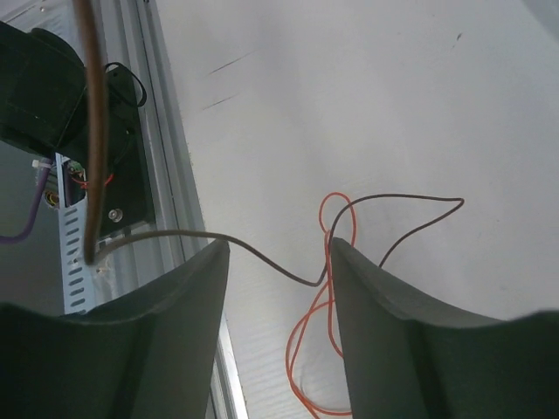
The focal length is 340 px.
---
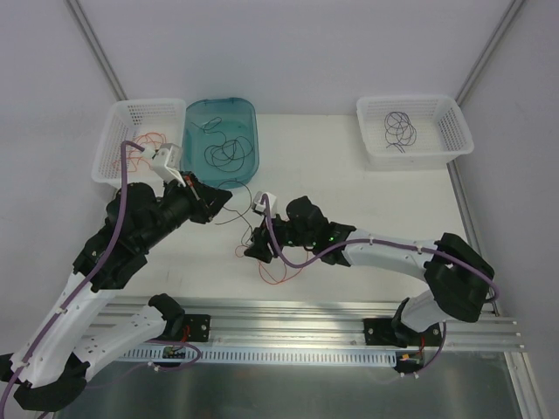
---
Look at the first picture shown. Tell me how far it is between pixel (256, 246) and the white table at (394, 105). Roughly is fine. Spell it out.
seven inches
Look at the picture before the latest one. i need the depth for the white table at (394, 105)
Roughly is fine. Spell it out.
twelve inches
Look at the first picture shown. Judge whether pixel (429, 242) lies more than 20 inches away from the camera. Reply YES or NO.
NO
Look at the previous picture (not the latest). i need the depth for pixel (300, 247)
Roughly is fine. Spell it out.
eleven inches
